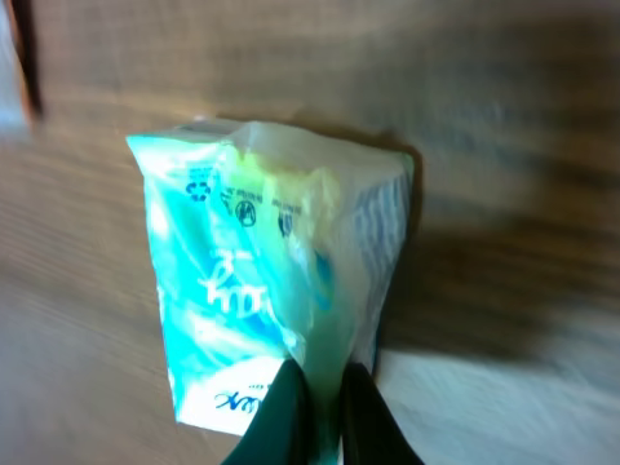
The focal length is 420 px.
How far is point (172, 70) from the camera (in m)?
0.104
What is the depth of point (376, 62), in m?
0.083
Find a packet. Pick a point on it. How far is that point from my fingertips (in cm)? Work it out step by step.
Where the fingertips would meet: pixel (335, 384), depth ≈ 9.5 cm
Packet: pixel (278, 200), depth ≈ 7.5 cm
Ahead = object depth − fingertip depth = 7.5 − 9.5 = -2.0 cm
Right of the fingertips ≈ -1.0 cm
Down from the fingertips ≈ -4.0 cm
Distance = √(ahead² + right² + down²) = √((-2.0)² + (-1.0)² + (-4.0)²) = 4.6 cm
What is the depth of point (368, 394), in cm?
7.5
